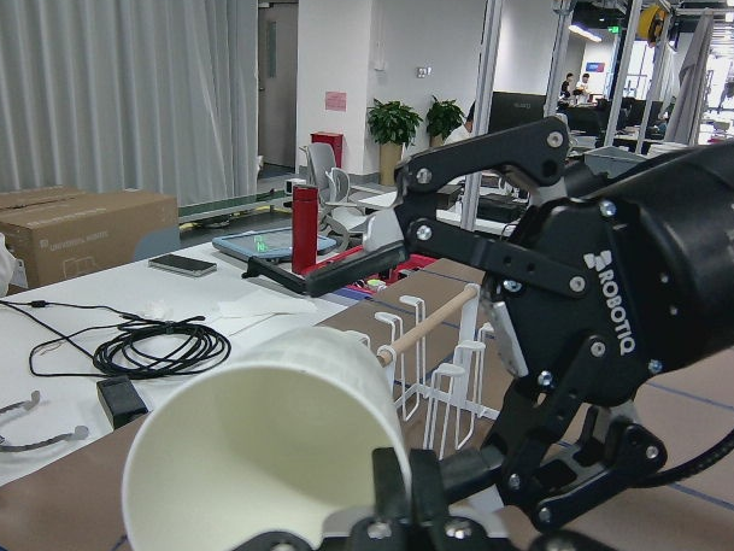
Question: Depth reading at point <268, 287>?
Answer: 131.8 cm.

Question: What distance is point <626, 268> from the camera at?
Answer: 20.2 cm.

Question: I'd like to know the distance between point <397, 242> and point <154, 351>.
Answer: 90.4 cm.

